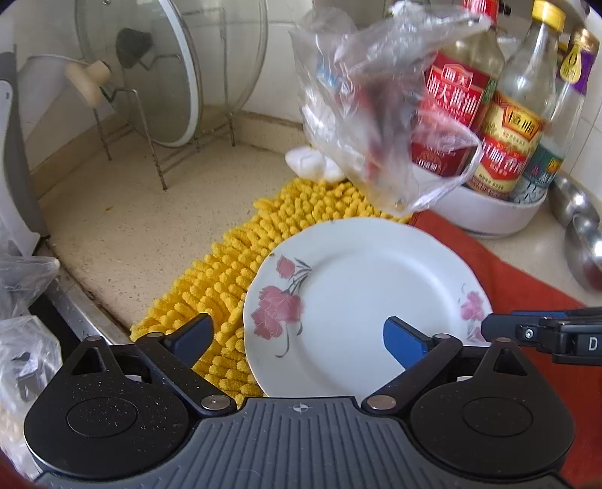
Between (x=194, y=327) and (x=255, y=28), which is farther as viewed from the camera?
(x=255, y=28)

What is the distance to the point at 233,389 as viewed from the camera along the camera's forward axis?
0.15 meters

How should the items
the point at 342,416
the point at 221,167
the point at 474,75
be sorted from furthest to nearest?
the point at 221,167 > the point at 474,75 > the point at 342,416

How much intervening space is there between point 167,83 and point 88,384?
0.915 ft

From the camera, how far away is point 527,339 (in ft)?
0.41

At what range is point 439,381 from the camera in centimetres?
6.9

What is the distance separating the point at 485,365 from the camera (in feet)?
0.23

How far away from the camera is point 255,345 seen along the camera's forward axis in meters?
0.17

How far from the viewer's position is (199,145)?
1.150ft

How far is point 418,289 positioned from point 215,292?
15.2cm

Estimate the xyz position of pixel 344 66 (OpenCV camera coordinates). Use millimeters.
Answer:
(28, -126, 157)

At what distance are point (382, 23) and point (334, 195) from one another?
0.17m

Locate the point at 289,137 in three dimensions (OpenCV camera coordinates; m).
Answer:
(-0.017, -0.144, 0.325)

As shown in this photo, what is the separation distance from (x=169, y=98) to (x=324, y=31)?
17.4cm

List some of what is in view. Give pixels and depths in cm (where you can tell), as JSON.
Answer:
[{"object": "floral plate", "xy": [361, 301], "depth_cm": 19.9}, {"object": "worktop", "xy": [124, 226], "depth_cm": 25.7}, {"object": "yellow chenille mat", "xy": [226, 278], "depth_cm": 20.0}, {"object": "clear plastic bag", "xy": [376, 113]}]

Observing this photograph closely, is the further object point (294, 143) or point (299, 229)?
point (294, 143)

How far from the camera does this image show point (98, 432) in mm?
41

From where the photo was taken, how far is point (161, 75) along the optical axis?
0.22 meters
